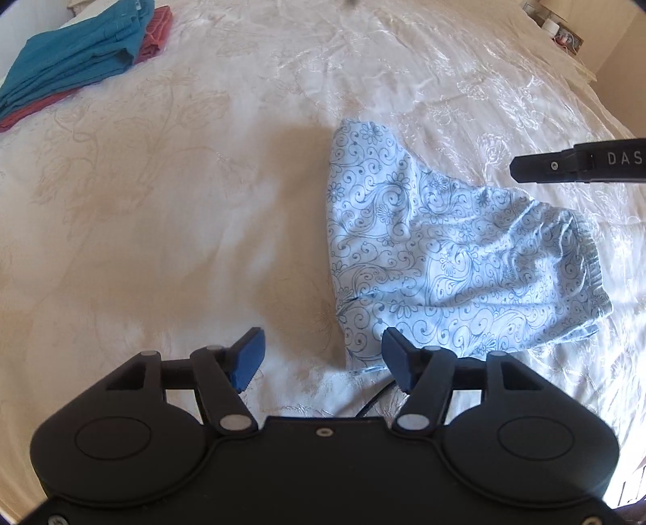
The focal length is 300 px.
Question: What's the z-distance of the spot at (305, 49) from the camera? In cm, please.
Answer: Estimated at 32.3 cm.

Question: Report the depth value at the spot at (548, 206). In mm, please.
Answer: About 246 mm.

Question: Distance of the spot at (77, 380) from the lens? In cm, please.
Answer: It's about 15.0 cm away.

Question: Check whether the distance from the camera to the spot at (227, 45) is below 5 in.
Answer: No

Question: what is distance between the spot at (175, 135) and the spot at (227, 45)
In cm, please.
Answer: That's roughly 18.6 cm.

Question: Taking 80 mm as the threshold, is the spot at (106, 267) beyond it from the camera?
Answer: Yes

